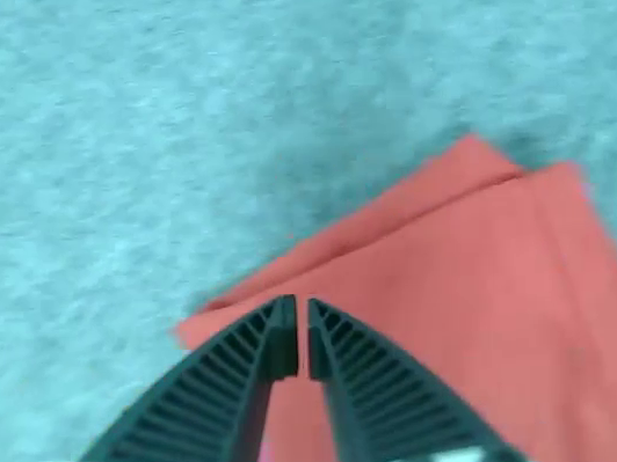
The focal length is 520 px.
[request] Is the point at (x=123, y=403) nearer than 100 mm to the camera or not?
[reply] nope
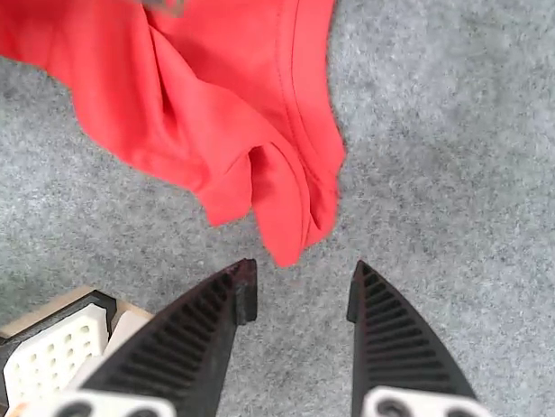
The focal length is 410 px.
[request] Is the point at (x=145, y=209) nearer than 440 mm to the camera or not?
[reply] yep
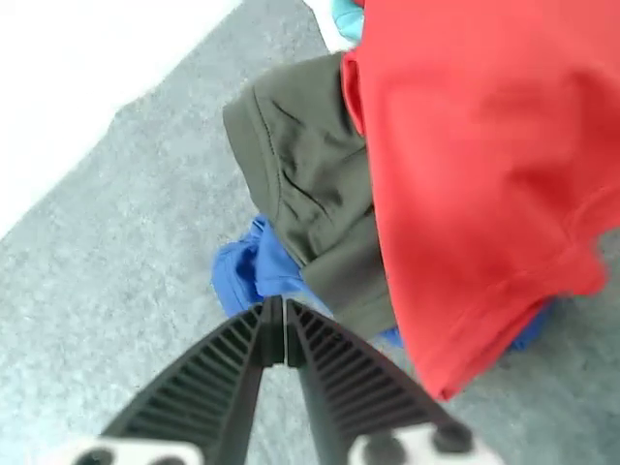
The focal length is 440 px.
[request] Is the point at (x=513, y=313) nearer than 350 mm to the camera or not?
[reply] yep
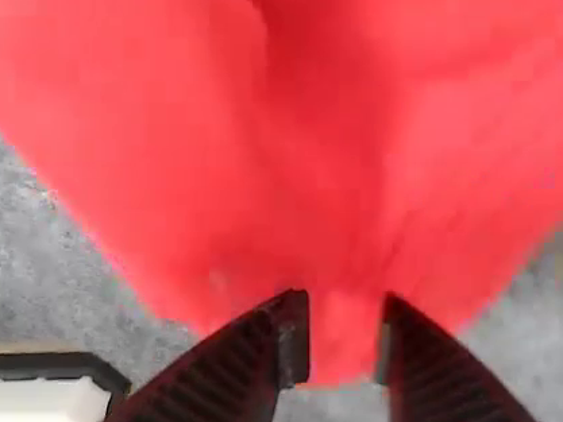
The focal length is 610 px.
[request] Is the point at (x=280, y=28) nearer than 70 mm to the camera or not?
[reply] nope
